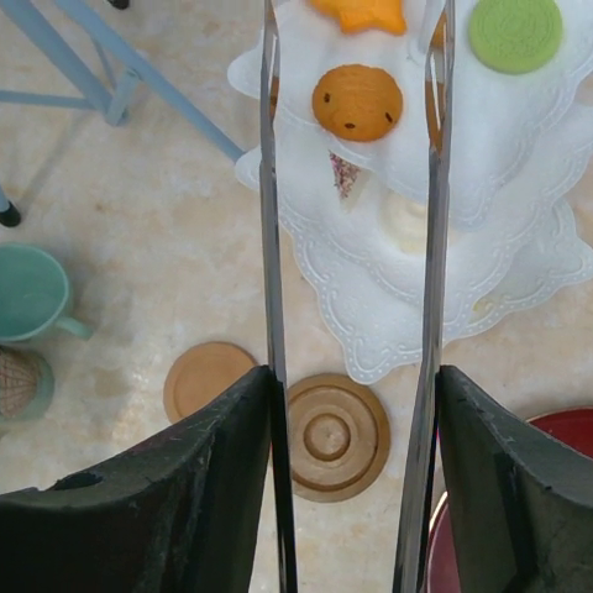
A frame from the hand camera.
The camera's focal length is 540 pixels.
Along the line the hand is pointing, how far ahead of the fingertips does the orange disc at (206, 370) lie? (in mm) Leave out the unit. 183
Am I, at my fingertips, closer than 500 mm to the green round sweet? Yes.
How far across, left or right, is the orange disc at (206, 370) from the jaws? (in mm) left by 143
